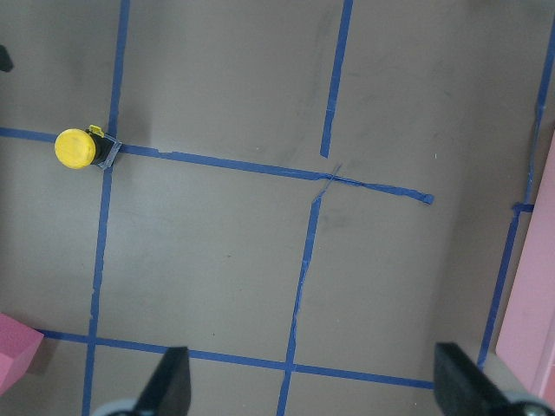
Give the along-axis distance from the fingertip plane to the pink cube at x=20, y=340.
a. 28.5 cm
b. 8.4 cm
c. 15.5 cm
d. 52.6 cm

a

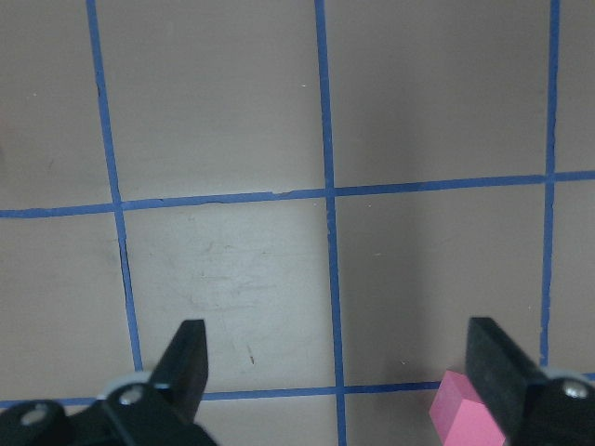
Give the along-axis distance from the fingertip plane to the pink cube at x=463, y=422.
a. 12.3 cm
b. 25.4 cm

b

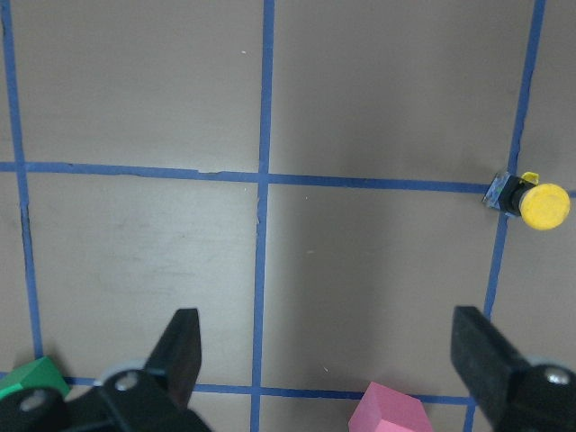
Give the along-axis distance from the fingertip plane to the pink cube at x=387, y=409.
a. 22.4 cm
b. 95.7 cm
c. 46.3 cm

a

